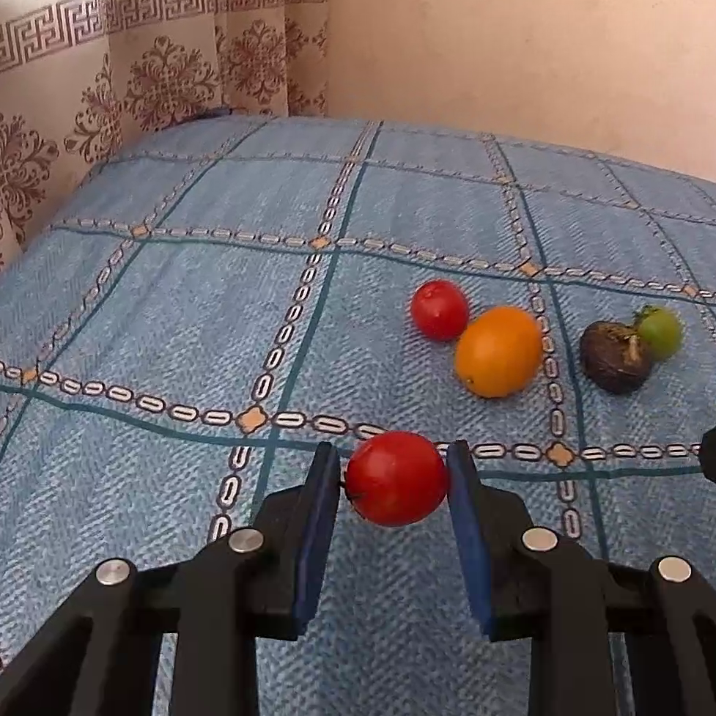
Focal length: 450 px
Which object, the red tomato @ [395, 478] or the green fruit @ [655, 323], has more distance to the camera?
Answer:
green fruit
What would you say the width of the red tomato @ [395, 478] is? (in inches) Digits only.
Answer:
1.0
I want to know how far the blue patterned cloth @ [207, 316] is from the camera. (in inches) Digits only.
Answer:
8.2
